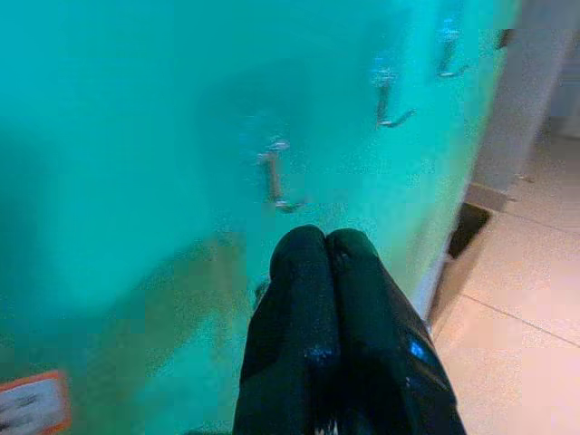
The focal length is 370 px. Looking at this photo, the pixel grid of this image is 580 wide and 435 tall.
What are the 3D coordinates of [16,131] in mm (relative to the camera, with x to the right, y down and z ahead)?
(-47, -15, 63)

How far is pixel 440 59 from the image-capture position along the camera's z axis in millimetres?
232

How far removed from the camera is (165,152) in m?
0.088

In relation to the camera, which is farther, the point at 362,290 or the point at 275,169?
the point at 275,169

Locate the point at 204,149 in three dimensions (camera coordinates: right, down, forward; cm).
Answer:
(-2.3, -1.8, 9.7)

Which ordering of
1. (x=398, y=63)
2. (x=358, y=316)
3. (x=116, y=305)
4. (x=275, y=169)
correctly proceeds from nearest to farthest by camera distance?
(x=358, y=316) < (x=116, y=305) < (x=275, y=169) < (x=398, y=63)

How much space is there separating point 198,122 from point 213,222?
0.099 feet

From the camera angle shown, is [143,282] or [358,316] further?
[143,282]

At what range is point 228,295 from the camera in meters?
0.125

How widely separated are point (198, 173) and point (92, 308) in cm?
4.1

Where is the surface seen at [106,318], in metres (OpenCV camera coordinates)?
(-0.045, 0.025, 0.089)

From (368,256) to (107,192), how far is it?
0.188 feet

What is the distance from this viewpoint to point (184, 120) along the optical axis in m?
0.089

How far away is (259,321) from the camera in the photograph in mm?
72

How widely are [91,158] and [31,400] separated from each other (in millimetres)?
53

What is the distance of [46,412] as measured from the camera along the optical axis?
82 millimetres

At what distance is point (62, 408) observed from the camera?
85 mm

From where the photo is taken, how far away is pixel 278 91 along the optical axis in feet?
0.367

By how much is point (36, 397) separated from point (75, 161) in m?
0.052

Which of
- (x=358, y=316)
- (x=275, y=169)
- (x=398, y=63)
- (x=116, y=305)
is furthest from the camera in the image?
(x=398, y=63)

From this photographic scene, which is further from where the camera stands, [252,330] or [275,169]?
[275,169]

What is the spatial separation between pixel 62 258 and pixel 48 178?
17 mm

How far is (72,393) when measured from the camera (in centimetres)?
8.6
